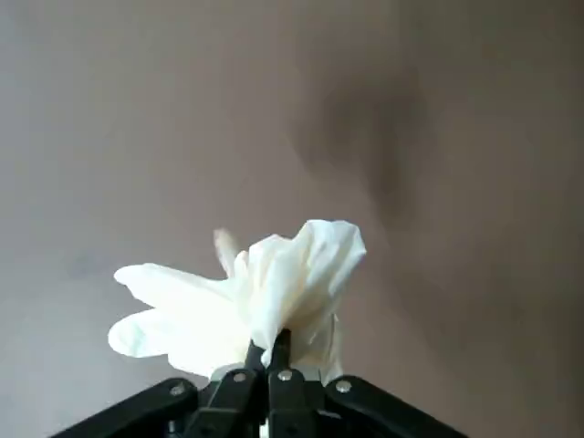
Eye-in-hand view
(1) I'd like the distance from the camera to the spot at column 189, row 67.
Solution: 298 millimeters
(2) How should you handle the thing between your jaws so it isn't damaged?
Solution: Grip lightly, avoid stretching or snagging
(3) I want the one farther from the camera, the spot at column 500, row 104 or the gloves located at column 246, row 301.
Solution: the spot at column 500, row 104
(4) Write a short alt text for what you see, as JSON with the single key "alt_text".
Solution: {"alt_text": "A crumpled white glove held in a black robot gripper against a plain, shadowed brownish-grey background."}
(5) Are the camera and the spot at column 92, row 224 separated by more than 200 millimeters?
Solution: yes
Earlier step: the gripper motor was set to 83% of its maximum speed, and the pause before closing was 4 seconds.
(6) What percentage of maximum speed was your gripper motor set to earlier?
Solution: My gripper motor was set to 83% of its maximum speed.
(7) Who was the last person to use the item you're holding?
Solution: I can't tell who last used it, because nothing in the photo shows that.
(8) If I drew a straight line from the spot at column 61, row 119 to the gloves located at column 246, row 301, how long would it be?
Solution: 258 millimeters
